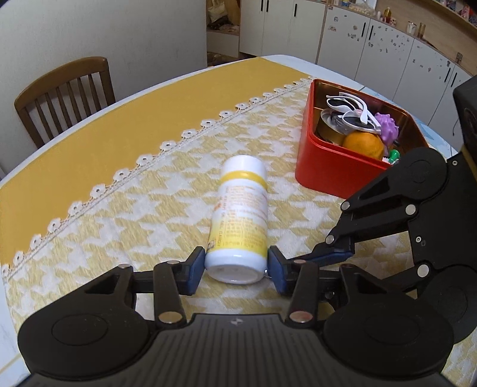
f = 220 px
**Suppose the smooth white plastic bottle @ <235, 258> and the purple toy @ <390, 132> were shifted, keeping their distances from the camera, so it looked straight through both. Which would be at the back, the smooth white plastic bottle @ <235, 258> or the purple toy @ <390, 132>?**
the purple toy

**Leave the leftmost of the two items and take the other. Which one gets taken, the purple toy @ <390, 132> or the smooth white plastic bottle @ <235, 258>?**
the purple toy

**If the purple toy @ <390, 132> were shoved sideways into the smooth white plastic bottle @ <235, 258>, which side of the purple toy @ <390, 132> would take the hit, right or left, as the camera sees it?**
left

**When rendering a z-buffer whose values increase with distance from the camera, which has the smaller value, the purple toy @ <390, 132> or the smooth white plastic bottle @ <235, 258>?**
the smooth white plastic bottle

